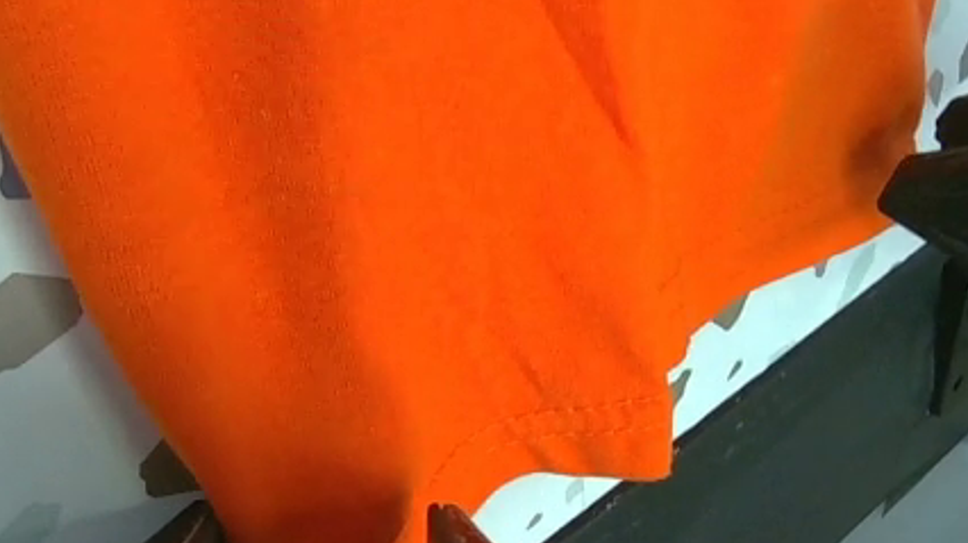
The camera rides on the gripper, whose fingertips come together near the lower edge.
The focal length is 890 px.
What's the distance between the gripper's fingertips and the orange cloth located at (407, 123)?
65 mm
